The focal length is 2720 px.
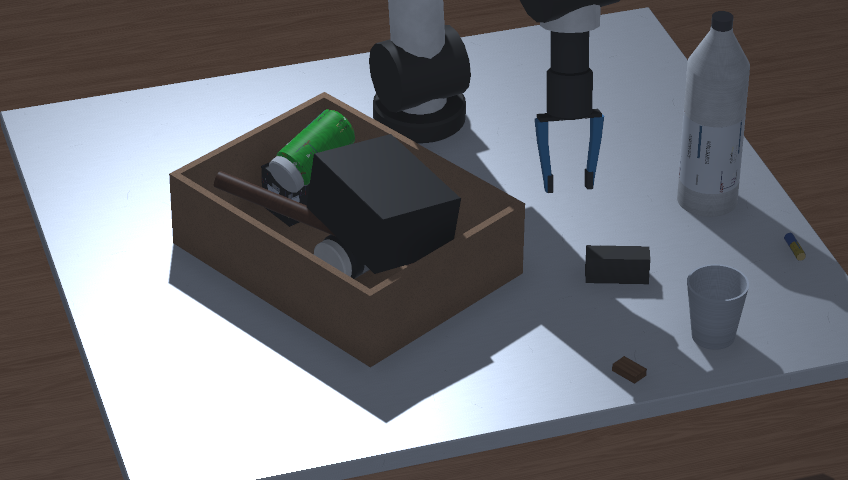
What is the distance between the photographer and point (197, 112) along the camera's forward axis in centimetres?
413.8

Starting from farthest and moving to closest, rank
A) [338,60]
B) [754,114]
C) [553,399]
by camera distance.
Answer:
[754,114] > [338,60] > [553,399]

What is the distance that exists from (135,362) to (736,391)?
805 mm

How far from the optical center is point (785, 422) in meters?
4.774

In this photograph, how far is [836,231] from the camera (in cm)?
524.2

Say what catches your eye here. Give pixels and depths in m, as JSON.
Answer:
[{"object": "bottle", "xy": [713, 122], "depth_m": 3.831}, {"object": "box", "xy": [382, 202], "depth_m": 3.636}]

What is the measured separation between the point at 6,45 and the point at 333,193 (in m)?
2.239

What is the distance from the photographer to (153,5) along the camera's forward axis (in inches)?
232.49

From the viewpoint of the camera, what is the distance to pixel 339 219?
369.5 cm

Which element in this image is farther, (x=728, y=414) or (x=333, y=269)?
(x=728, y=414)

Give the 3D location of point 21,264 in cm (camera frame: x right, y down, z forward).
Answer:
(-76.1, 4.6, 513.4)

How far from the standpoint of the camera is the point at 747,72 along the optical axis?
12.494 ft

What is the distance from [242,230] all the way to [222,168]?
0.544ft

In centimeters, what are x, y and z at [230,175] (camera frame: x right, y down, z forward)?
(-27.0, -9.0, 379.2)

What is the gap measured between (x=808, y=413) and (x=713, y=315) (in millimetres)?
1218

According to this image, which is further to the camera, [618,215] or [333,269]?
[618,215]

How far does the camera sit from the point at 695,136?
12.653 ft

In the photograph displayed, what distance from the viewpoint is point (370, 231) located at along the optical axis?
363.6 cm
